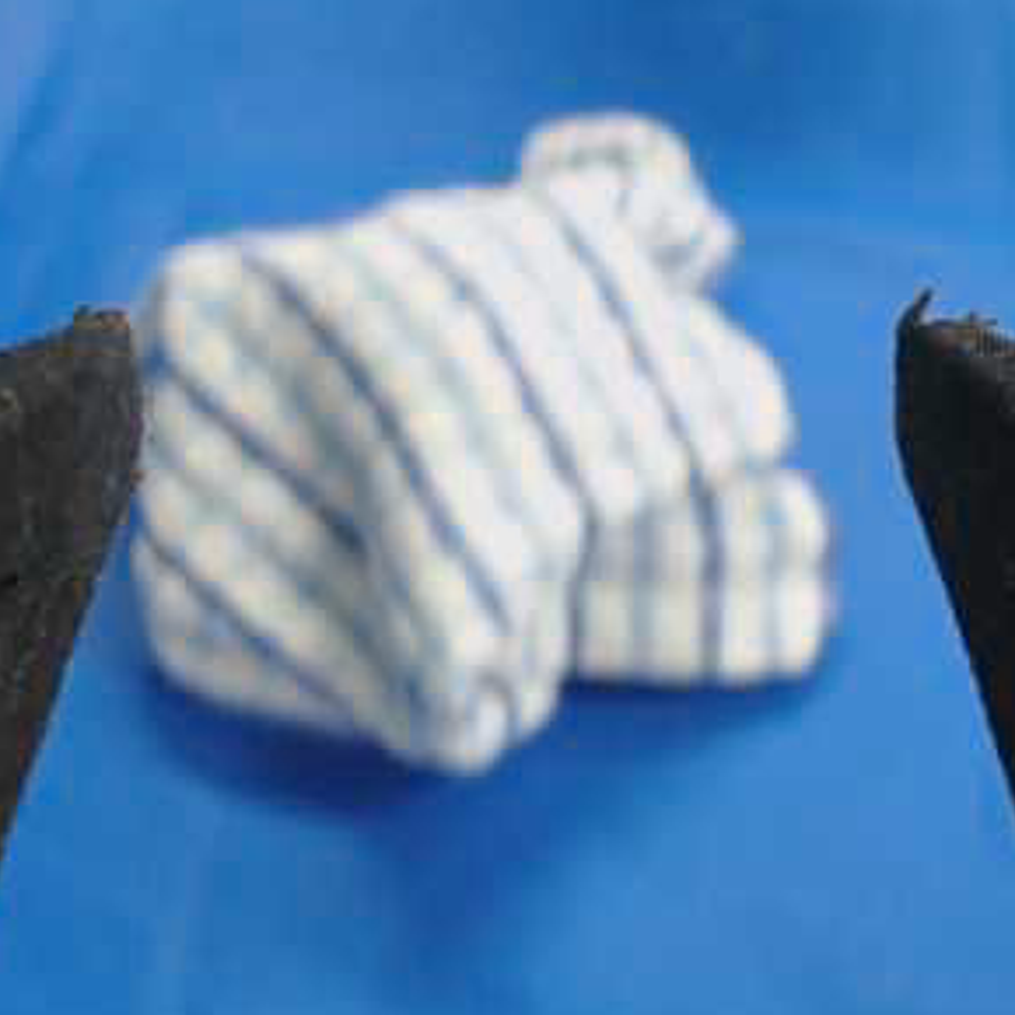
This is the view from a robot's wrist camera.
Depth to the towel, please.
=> 430 mm.
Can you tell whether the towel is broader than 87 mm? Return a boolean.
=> True
